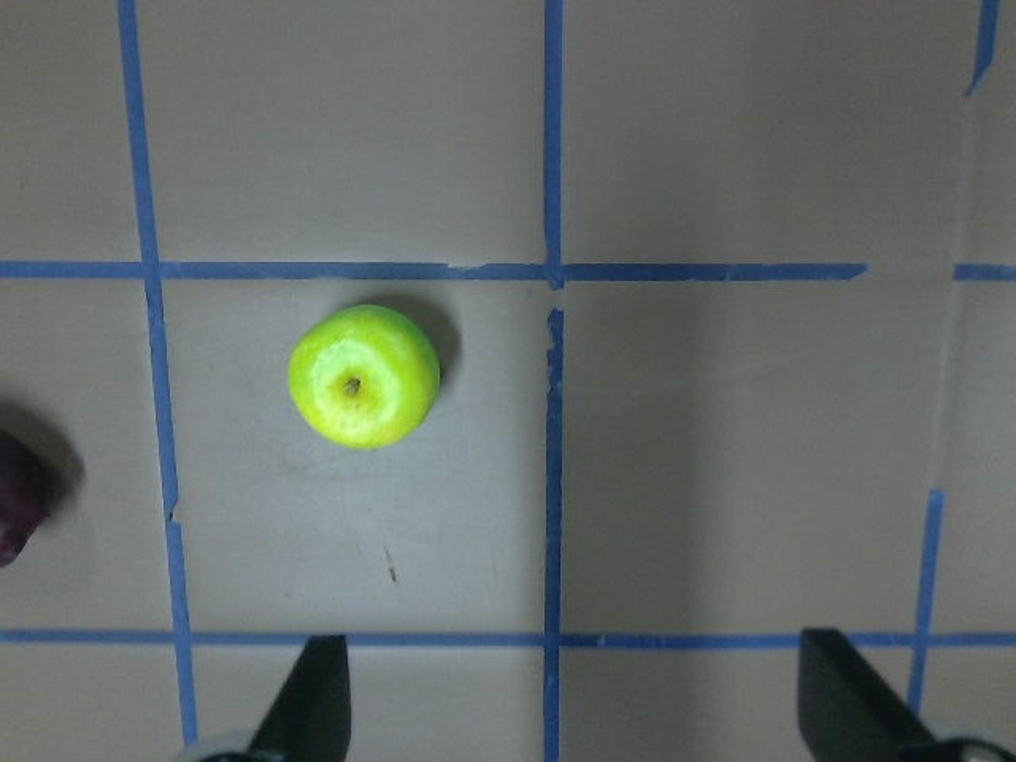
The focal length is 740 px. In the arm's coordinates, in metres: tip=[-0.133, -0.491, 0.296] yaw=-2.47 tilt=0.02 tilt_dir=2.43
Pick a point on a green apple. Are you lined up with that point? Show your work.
Green apple: at (365, 372)
Going straight down, the gripper lands at: (534, 412)
Error right in the picture ≈ -0.090 m
Error up in the picture ≈ 0.033 m
Picture right, in the arm's axes = (cos(yaw), sin(yaw)) = (cos(-2.47), sin(-2.47)) = (-0.783, -0.622)
Picture up, in the arm's axes = (-sin(yaw), cos(yaw)) = (0.622, -0.783)
Move = error right · picture right + error up · picture up = -0.090 · (-0.783, -0.622) + 0.033 · (0.622, -0.783) = (0.091, 0.030) m
Goal = tip + move = (-0.133, -0.491) + (0.091, 0.030) = (-0.042, -0.461) m
Length of the move = √(0.091² + 0.030²) = 0.096 m
Lined up (within 0.02 m)? 0.096 ≥ 0.02, so no
